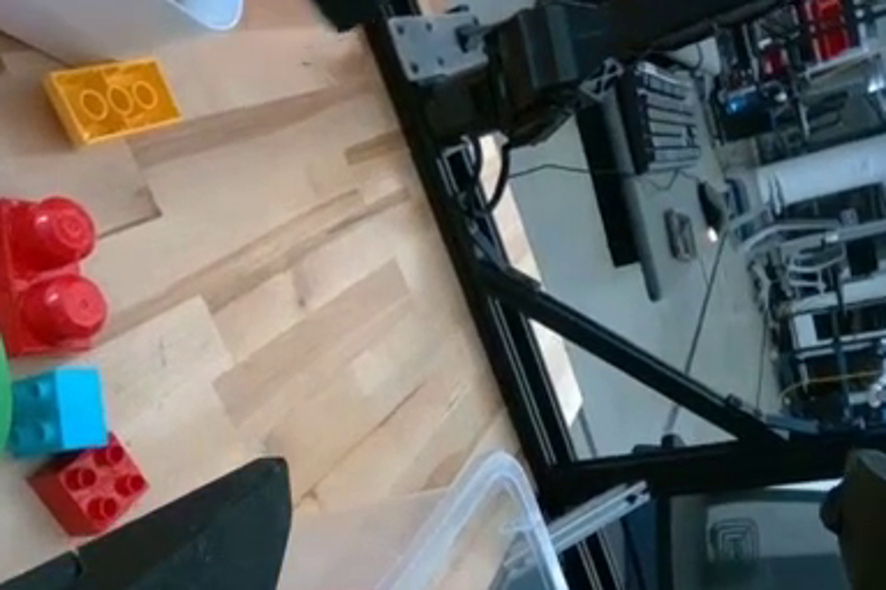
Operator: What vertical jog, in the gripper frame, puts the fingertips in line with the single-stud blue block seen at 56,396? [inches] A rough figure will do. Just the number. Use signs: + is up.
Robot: -2
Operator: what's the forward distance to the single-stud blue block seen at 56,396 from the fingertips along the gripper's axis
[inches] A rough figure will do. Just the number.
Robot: 7
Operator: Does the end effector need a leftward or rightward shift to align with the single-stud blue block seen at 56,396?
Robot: left
